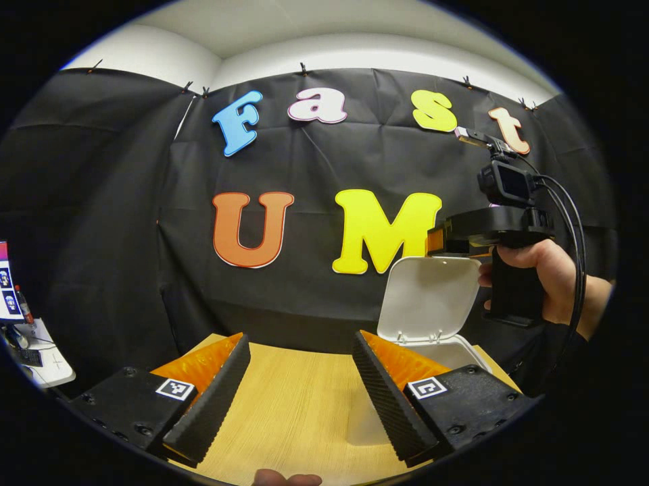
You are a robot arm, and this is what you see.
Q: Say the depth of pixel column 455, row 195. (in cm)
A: 59.2 cm
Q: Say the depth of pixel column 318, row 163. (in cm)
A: 63.0 cm
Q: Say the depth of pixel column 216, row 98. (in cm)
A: 62.6 cm
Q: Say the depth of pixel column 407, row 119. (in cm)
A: 59.9 cm
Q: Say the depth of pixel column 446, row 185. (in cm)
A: 59.5 cm
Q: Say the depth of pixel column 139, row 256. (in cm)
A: 50.1 cm
